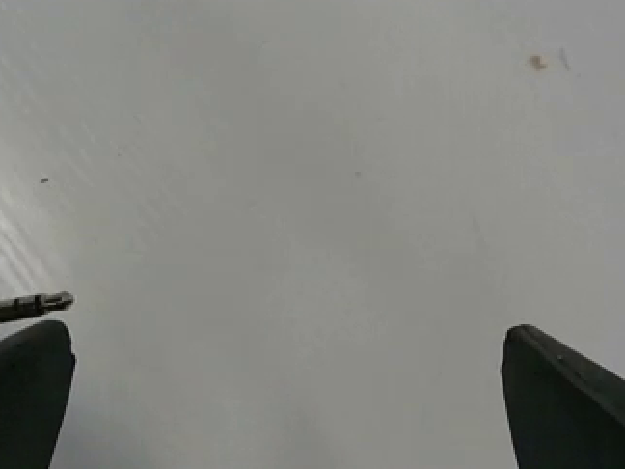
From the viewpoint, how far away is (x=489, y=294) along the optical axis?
0.327 m

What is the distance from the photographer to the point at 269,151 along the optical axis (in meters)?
0.302

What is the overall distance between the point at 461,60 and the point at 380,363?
14.1 centimetres

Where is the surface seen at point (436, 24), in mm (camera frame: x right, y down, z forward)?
(56, -94, 339)

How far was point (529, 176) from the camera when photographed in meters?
0.344

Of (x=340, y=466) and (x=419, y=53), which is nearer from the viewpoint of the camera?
(x=340, y=466)

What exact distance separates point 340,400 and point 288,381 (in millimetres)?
23

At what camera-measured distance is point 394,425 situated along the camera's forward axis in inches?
11.87

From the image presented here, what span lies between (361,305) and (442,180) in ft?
0.221

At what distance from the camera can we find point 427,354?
12.27 inches

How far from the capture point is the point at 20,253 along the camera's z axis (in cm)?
26.3

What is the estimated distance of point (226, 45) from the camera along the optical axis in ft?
0.992

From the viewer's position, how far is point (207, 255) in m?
0.286

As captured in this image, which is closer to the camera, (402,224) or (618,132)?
(402,224)

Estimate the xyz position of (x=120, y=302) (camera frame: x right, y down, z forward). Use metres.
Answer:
(-0.069, 0.024, 0.272)

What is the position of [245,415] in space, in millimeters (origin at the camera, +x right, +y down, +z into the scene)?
(-25, 68, 281)

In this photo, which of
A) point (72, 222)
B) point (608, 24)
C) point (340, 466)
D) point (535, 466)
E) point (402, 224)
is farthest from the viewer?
point (608, 24)

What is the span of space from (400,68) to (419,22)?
0.025 metres

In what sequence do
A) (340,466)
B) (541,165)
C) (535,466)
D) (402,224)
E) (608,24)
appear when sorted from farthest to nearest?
(608,24)
(541,165)
(402,224)
(340,466)
(535,466)

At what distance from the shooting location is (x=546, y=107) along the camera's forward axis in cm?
35.4

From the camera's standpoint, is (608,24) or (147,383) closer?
(147,383)

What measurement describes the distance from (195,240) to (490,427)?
14.6 cm
